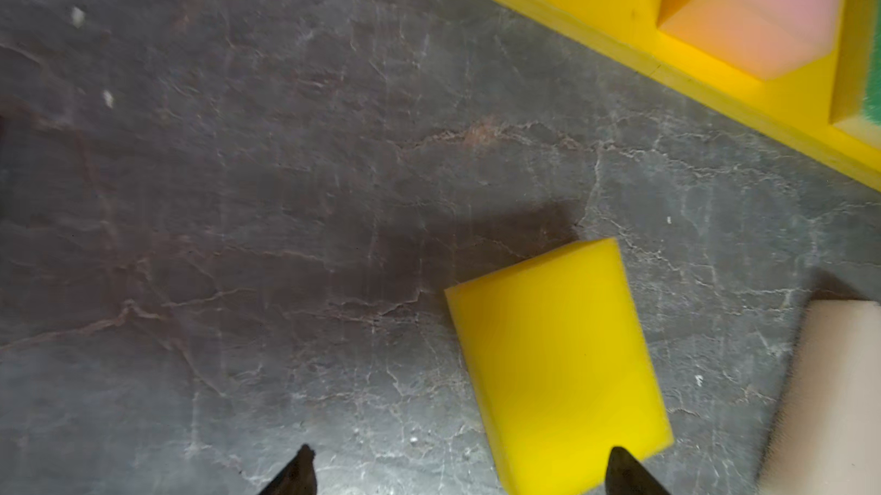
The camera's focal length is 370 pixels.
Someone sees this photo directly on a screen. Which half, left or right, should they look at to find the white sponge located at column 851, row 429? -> right
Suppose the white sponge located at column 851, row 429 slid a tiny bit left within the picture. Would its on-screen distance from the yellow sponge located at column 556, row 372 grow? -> no
